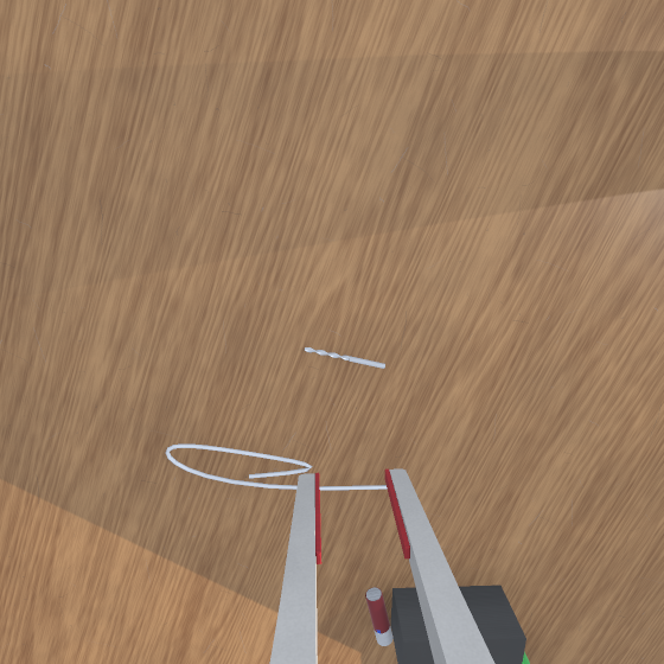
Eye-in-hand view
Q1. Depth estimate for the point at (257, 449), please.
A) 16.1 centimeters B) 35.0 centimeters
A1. B

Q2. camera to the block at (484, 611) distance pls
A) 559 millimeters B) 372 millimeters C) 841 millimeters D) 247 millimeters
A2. B

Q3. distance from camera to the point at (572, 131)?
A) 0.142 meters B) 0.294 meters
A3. B

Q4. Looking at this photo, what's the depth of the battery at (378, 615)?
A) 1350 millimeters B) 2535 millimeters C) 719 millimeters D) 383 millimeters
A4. D

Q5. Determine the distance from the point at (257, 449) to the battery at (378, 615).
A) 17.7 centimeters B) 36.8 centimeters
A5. A

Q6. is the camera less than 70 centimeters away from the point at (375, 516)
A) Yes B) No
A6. A

